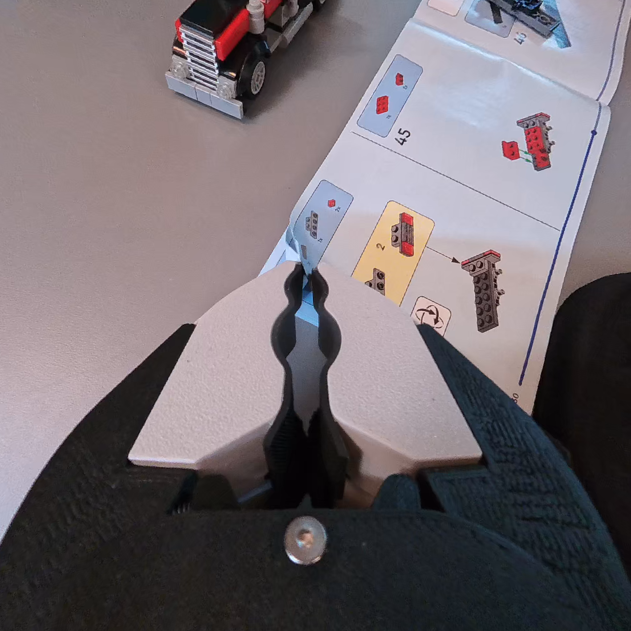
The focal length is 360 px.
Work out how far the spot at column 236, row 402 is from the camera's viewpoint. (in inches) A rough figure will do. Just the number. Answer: 3
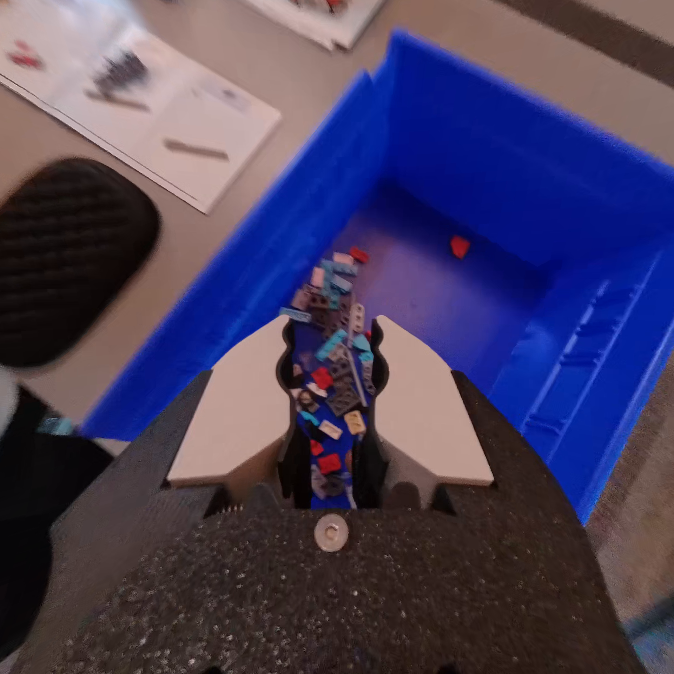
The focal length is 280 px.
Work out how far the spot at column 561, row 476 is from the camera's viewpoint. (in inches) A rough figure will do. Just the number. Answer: 6
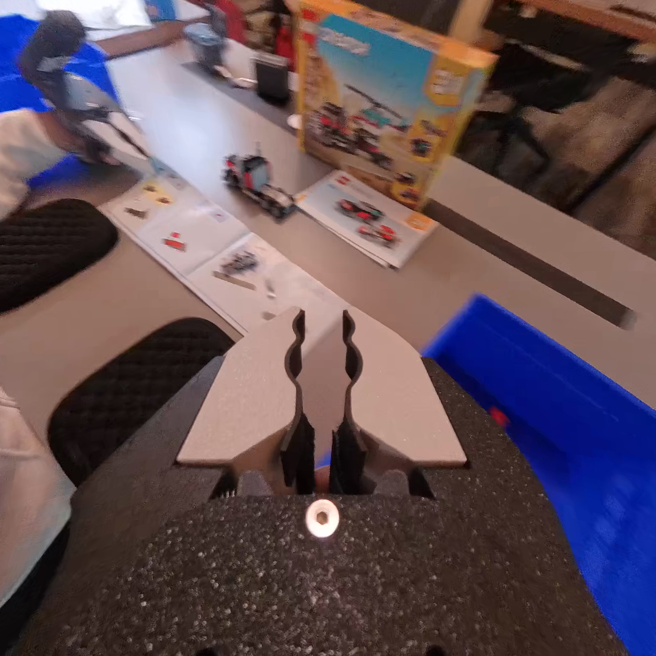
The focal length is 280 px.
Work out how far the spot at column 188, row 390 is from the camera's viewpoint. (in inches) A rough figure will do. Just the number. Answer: 3
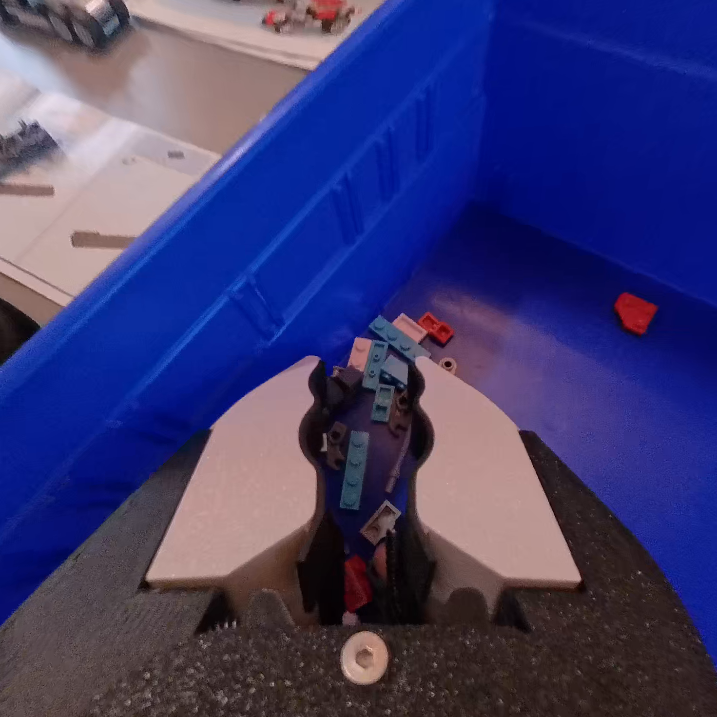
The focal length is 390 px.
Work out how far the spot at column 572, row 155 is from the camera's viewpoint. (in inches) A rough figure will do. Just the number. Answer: 6
